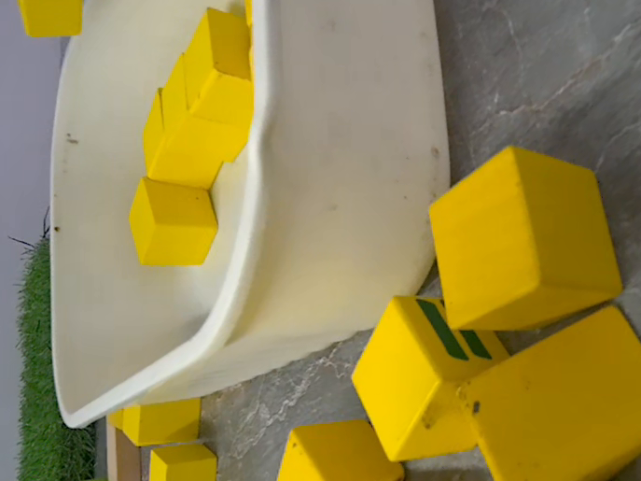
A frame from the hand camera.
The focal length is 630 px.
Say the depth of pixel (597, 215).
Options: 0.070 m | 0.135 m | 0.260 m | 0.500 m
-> 0.135 m
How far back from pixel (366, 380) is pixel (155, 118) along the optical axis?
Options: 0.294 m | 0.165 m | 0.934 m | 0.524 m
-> 0.165 m
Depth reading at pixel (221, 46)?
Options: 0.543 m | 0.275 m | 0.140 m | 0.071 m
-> 0.275 m
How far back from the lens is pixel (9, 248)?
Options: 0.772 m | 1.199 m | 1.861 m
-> 0.772 m
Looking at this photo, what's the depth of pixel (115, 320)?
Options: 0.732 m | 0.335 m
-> 0.335 m
